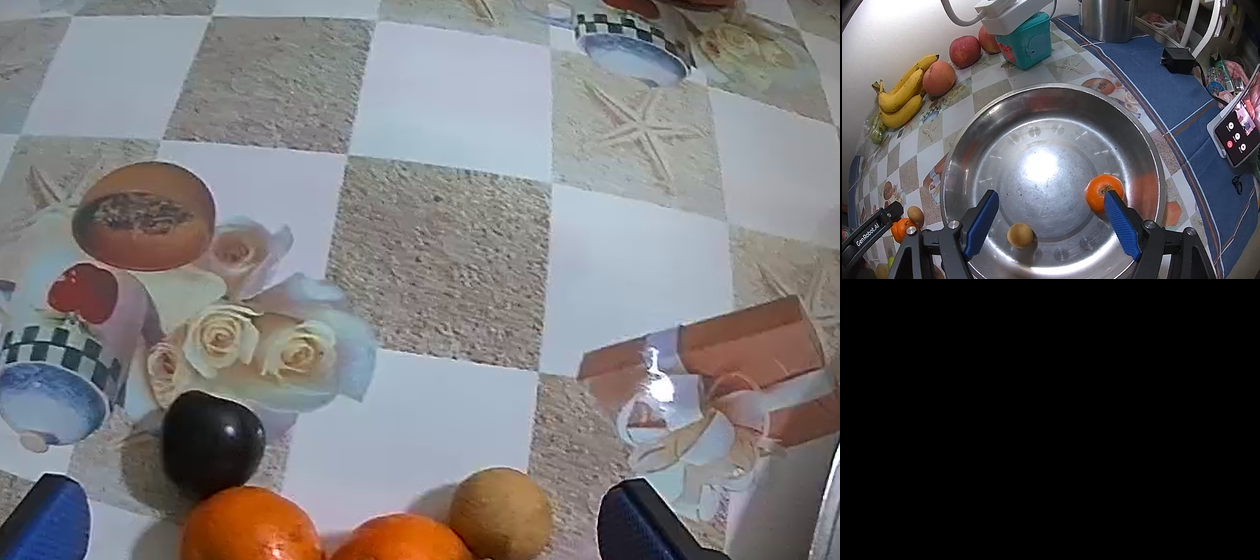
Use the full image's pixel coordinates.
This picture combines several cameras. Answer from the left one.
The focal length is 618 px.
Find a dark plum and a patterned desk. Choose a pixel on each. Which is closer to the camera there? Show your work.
Dark plum: at (213, 441), depth: about 15.0 cm
Patterned desk: at (427, 235), depth: about 18.6 cm
Depths: 15.0 < 18.6
Closer to the camera: dark plum
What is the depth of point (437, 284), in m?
0.181
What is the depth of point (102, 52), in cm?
22.6
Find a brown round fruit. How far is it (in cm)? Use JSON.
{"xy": [501, 515], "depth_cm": 13.6}
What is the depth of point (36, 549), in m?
0.085
